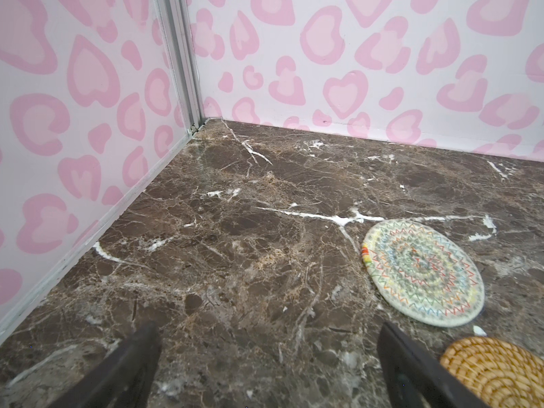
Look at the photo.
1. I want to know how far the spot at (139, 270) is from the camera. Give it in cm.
22.0 cm
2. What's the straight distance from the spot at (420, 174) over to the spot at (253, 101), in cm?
31.3 cm
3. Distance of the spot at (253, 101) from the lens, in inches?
17.6 in
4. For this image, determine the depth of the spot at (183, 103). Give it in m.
0.449 m
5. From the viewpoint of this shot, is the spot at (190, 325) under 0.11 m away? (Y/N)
N
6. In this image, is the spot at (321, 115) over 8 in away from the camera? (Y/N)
Y
